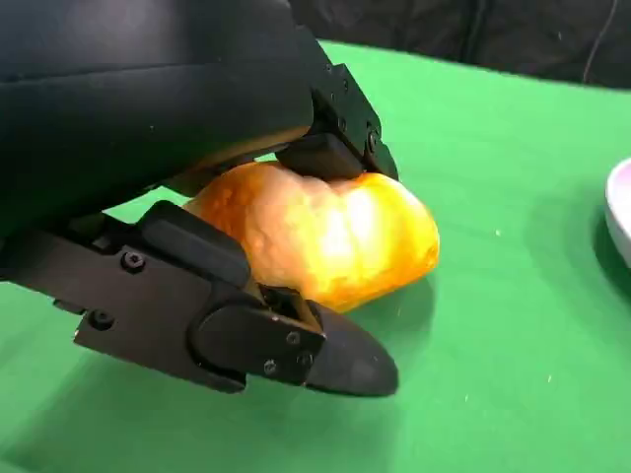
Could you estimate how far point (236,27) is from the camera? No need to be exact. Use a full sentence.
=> In this image, the depth of point (236,27) is roughly 7 cm.
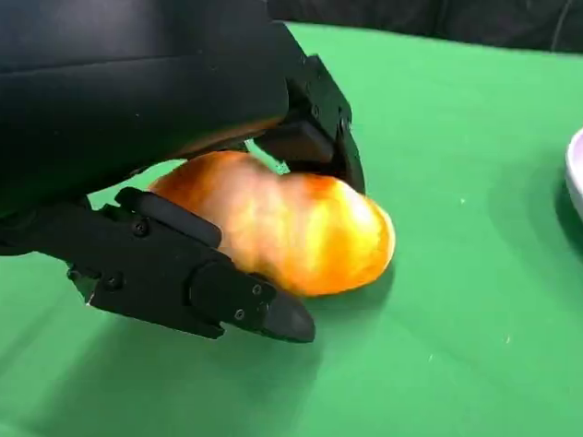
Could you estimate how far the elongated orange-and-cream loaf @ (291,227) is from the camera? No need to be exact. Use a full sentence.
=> In this image, the depth of the elongated orange-and-cream loaf @ (291,227) is roughly 13 cm.
